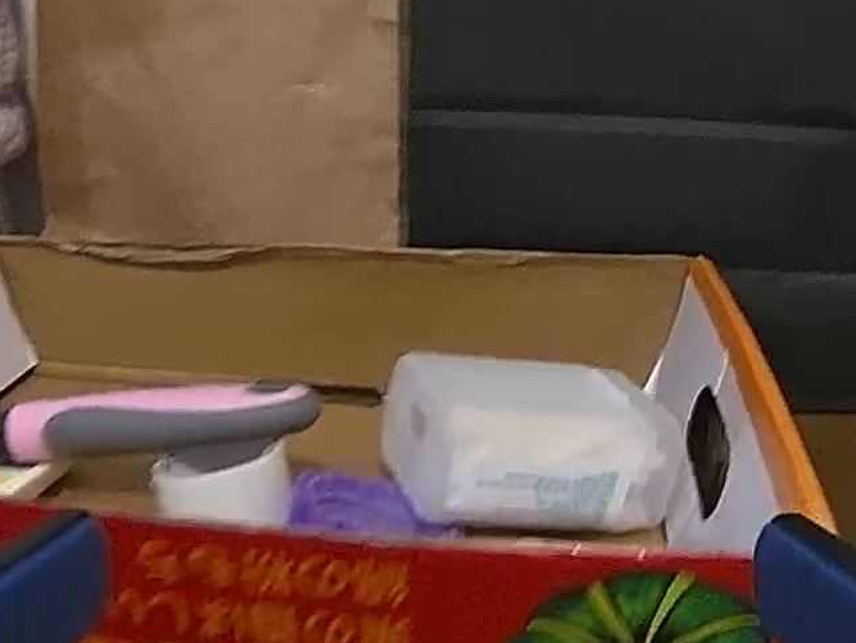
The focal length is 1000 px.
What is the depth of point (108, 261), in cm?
44.0
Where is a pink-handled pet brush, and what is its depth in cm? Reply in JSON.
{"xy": [152, 421], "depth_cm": 32.1}
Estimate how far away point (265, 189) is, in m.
0.471
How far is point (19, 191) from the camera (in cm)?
54.9
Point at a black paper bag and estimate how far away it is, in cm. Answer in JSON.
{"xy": [700, 30], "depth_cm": 39.8}
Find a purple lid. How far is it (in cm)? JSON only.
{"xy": [353, 505], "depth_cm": 31.2}
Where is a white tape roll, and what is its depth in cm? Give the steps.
Location: (219, 481)
Edges: (156, 502), (292, 482)
Size in the image = √((292 − 156)² + (502 − 482)²) = 137 px
True size ≈ 4.5 cm
Depth = focal length × true size ÷ size in the image = 1000 × 4.5 ÷ 137 = 32.8 cm
